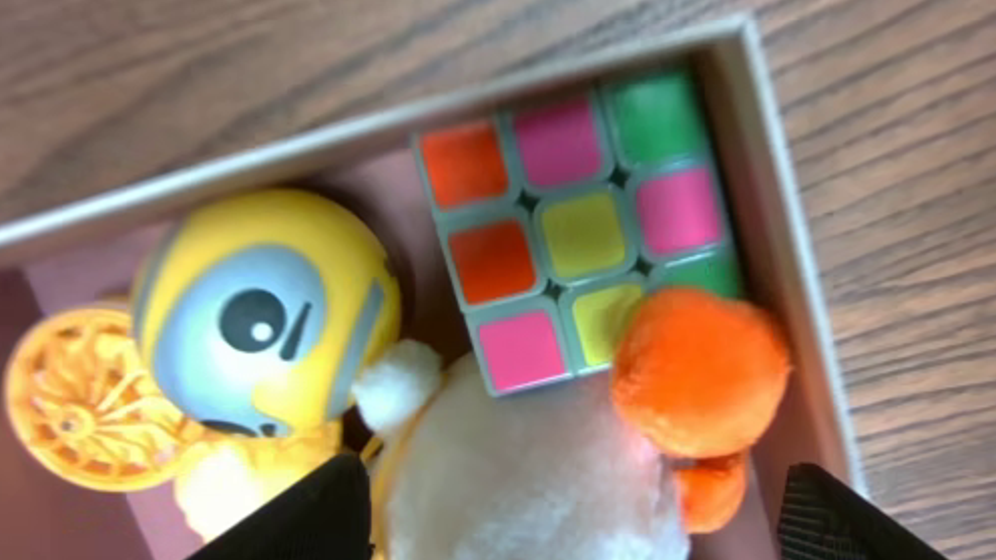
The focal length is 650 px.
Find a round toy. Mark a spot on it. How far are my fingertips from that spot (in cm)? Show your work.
Where the fingertips would meet: pixel (572, 486), depth: about 9.5 cm
Round toy: pixel (266, 290), depth: about 13.2 cm
Forward = object depth - fingertip depth = 13.2 - 9.5 = 3.7 cm
Right of the fingertips: about -6.3 cm
Down from the fingertips: about -2.7 cm
Distance = sqrt(forward^2 + right^2 + down^2) = sqrt(3.7^2 + (-6.3)^2 + (-2.7)^2) = 7.8 cm
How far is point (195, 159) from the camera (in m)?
0.181
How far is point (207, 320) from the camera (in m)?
0.129
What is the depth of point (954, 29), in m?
0.177
